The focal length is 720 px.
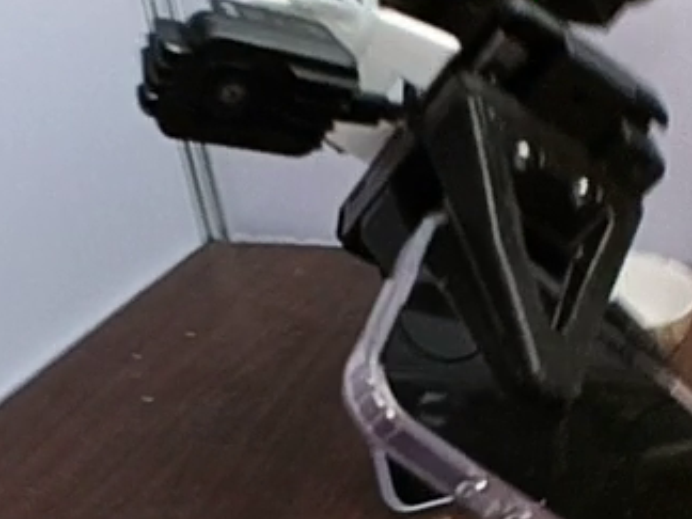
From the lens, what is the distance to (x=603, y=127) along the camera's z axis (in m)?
0.196

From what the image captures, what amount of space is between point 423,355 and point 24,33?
0.711m

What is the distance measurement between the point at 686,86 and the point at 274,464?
1.794 ft

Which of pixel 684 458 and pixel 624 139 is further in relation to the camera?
pixel 624 139

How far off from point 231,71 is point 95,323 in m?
0.692

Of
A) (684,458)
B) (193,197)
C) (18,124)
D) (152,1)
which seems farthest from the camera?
(193,197)

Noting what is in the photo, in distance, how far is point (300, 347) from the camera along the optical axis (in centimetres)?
64.8

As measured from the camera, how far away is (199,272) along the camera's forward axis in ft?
2.785

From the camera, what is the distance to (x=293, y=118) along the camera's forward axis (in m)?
0.190

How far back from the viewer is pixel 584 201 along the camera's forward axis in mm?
189

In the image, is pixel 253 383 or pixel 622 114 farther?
pixel 253 383

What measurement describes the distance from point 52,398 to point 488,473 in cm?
59.1

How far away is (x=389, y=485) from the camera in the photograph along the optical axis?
0.421 m

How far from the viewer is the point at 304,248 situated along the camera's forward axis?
0.858 meters

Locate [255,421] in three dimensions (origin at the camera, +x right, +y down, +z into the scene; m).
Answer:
(-0.071, 0.128, 0.553)

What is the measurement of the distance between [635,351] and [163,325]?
0.608 meters

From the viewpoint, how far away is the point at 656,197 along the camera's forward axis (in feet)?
2.398

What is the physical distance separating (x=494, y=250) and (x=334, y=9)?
81mm

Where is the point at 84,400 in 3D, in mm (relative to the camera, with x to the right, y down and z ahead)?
(-238, 127, 616)

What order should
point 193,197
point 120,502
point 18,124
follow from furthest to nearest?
point 193,197 → point 18,124 → point 120,502

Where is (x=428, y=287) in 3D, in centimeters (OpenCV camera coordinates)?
(1.8, 0.6, 15.8)

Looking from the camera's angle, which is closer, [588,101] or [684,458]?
[684,458]

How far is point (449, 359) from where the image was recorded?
0.480ft
